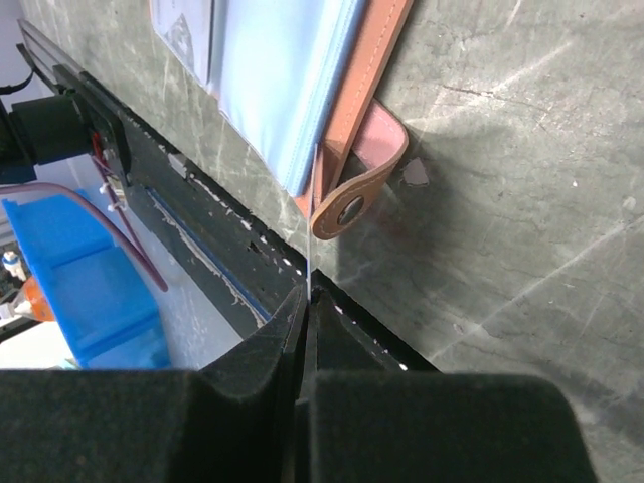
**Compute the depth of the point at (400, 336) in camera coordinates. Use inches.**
Roughly 6.9 inches from the viewpoint.

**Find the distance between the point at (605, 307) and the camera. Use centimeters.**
About 10.4 centimeters.

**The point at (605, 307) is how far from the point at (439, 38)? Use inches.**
About 3.1 inches.

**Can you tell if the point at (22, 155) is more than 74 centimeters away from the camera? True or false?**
false

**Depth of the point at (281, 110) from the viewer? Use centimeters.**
It's about 16.6 centimeters away.

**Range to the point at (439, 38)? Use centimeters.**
Roughly 11.2 centimeters from the viewpoint.

